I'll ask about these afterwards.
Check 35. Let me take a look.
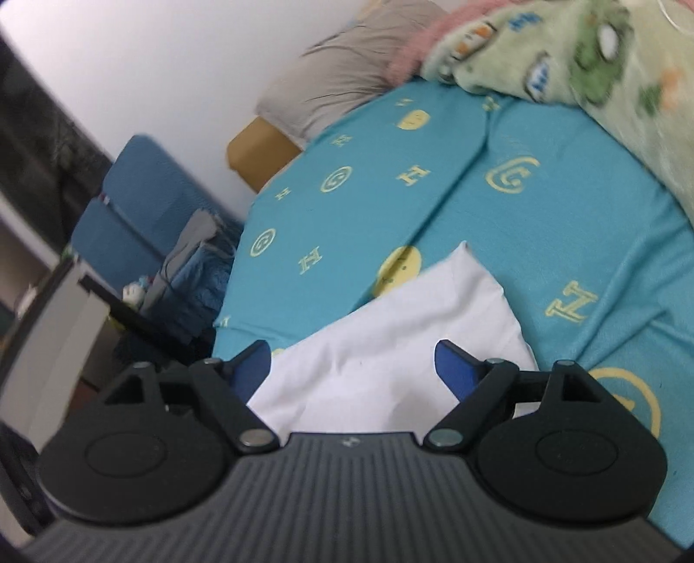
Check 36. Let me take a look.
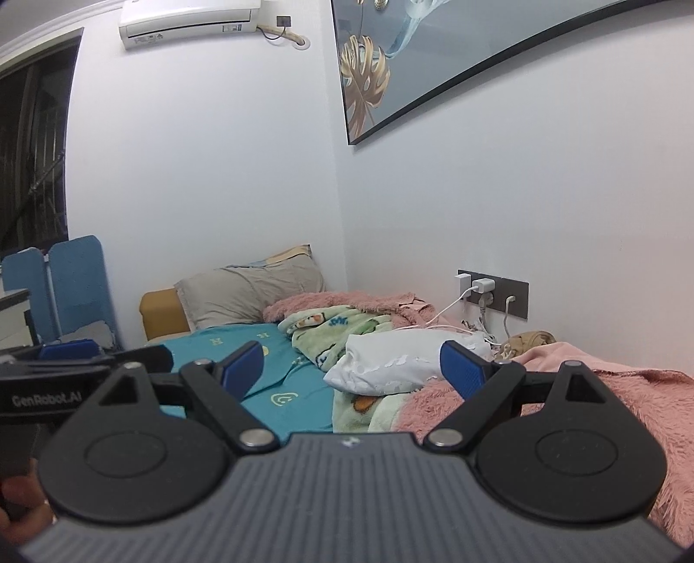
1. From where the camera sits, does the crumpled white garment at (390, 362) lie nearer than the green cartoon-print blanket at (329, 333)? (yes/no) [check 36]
yes
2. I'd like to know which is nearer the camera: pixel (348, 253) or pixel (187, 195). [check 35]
Pixel (348, 253) is nearer.
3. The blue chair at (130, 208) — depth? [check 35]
Roughly 115.8 centimetres from the viewpoint.
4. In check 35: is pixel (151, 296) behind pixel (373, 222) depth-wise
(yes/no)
yes
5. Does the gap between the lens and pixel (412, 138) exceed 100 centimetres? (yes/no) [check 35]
no
